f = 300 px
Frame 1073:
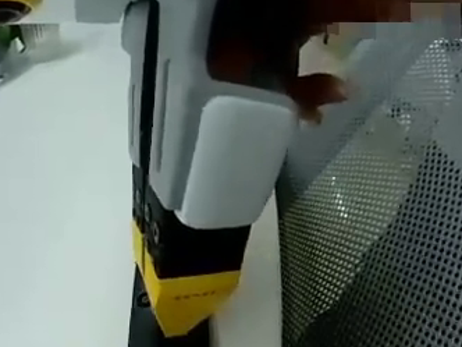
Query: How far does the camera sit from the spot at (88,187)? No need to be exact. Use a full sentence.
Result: From the lens, the spot at (88,187) is about 205 millimeters away.
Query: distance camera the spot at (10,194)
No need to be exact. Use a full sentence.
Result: The range from the camera to the spot at (10,194) is 190 millimeters.
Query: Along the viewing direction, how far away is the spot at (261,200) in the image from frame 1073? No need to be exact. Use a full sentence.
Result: Judging by eye, the spot at (261,200) in the image from frame 1073 is 64 millimeters from the camera.
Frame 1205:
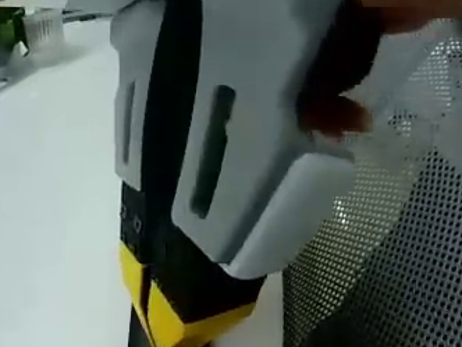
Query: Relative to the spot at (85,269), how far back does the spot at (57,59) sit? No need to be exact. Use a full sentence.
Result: Taking the spot at (85,269) as the reference, the spot at (57,59) is farther away by 390 millimeters.
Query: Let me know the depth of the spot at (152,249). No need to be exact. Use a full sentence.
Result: The camera sees the spot at (152,249) at a depth of 86 millimeters.
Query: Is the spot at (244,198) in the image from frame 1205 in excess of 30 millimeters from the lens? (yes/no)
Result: yes
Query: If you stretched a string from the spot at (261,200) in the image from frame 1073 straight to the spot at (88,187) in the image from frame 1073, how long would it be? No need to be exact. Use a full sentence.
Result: A straight line from the spot at (261,200) in the image from frame 1073 to the spot at (88,187) in the image from frame 1073 would be 181 millimeters long.
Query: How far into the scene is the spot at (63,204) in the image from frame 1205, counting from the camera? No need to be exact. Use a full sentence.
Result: Seen from the camera, the spot at (63,204) in the image from frame 1205 lies at a depth of 192 millimeters.
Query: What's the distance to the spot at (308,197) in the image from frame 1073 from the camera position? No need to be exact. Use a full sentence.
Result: Seen from the camera, the spot at (308,197) in the image from frame 1073 lies at a depth of 217 millimeters.
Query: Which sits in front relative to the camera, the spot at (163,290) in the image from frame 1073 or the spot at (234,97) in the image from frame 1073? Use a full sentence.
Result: For the spot at (163,290) in the image from frame 1073 versus the spot at (234,97) in the image from frame 1073, closer to the camera is the spot at (234,97) in the image from frame 1073.
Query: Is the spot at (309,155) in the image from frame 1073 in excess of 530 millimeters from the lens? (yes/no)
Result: no
